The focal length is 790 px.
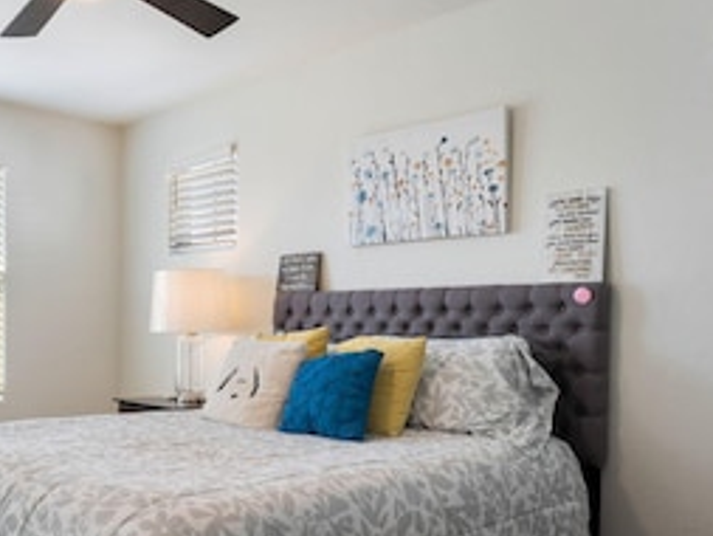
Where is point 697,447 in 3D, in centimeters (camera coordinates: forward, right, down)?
(311, 112, 63)

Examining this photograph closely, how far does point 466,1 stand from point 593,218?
3.54 feet

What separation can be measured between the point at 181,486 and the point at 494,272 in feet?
6.52

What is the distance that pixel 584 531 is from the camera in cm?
299

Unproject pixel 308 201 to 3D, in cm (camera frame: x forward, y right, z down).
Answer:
(419, -29, -34)

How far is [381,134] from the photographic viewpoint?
12.8 ft

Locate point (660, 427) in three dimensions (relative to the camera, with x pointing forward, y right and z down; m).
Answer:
(3.18, 1.03, 0.58)

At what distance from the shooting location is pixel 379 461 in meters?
2.37

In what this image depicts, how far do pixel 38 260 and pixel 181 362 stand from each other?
3.78 feet

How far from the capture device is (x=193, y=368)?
462cm

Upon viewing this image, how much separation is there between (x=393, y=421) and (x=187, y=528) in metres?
1.41

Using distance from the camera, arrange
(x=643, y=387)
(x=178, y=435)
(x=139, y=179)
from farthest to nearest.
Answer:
(x=139, y=179) → (x=643, y=387) → (x=178, y=435)

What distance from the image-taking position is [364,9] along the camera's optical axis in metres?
3.62

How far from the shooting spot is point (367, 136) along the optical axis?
12.9ft

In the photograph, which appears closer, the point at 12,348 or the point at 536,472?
the point at 536,472

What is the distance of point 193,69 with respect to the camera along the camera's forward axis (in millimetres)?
4187

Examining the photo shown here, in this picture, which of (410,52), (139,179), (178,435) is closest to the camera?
(178,435)

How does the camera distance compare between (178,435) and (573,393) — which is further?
(573,393)

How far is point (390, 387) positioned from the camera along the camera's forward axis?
3.02 m

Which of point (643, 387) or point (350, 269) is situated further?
point (350, 269)

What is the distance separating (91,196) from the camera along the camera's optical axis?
5.01 meters

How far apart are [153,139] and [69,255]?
936 mm

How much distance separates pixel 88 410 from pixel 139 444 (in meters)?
2.66
